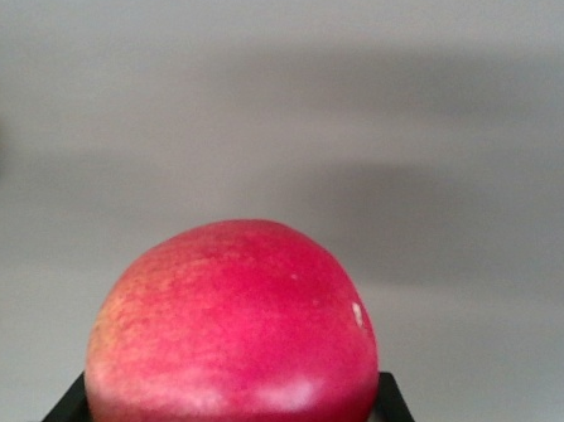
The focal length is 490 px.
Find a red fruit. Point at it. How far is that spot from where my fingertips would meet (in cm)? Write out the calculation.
Where the fingertips would meet: at (242, 387), depth ≈ 16.4 cm
Red fruit: at (234, 355), depth ≈ 11.0 cm
Forward = object depth − fingertip depth = 11.0 − 16.4 = -5.4 cm
Right of the fingertips ≈ 0.2 cm
Down from the fingertips ≈ -2.7 cm
Distance = √(forward² + right² + down²) = √((-5.4)² + 0.2² + (-2.7)²) = 6.0 cm
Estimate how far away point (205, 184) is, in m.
0.29
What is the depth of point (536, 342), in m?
0.32
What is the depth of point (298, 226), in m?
0.29
